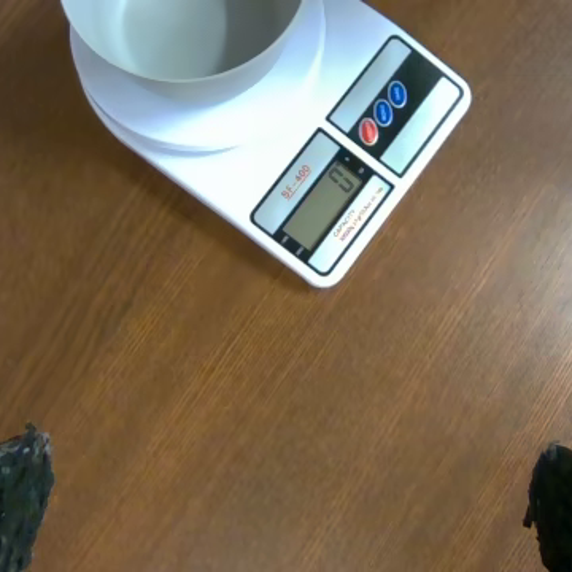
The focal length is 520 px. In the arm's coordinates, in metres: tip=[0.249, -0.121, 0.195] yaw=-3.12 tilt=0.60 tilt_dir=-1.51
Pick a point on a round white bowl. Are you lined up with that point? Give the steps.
Round white bowl: pixel (189, 40)
Going straight down, the gripper lands at: (307, 397)
Gap right in the picture ≈ -0.065 m
Gap up in the picture ≈ 0.196 m
Picture right, in the arm's axes = (cos(yaw), sin(yaw)) = (cos(-3.12), sin(-3.12)) = (-1.000, -0.022)
Picture up, in the arm's axes = (-sin(yaw), cos(yaw)) = (0.022, -1.000)
Move = gap right * picture right + gap up * picture up = -0.065 * (-1.000, -0.022) + 0.196 * (0.022, -1.000) = (0.069, -0.195) m
New position = tip + move = (0.249, -0.121) + (0.069, -0.195) = (0.318, -0.316) m
Length of the move = sqrt(0.069^2 + (-0.195)^2) = 0.207 m
Lined up (within 0.02 m)? 0.207 >= 0.02, so no
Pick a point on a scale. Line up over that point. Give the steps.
Scale: pixel (253, 151)
Going straight down, the gripper lands at: (307, 397)
Gap right in the picture ≈ -0.030 m
Gap up in the picture ≈ 0.139 m
Picture right, in the arm's axes = (cos(yaw), sin(yaw)) = (cos(-3.12), sin(-3.12)) = (-1.000, -0.022)
Picture up, in the arm's axes = (-sin(yaw), cos(yaw)) = (0.022, -1.000)
Move = gap right * picture right + gap up * picture up = -0.030 * (-1.000, -0.022) + 0.139 * (0.022, -1.000) = (0.033, -0.138) m
New position = tip + move = (0.249, -0.121) + (0.033, -0.138) = (0.282, -0.259) m
Length of the move = sqrt(0.033^2 + (-0.138)^2) = 0.142 m
Lined up before moving (within 0.02 m)? 0.142 >= 0.02, so no
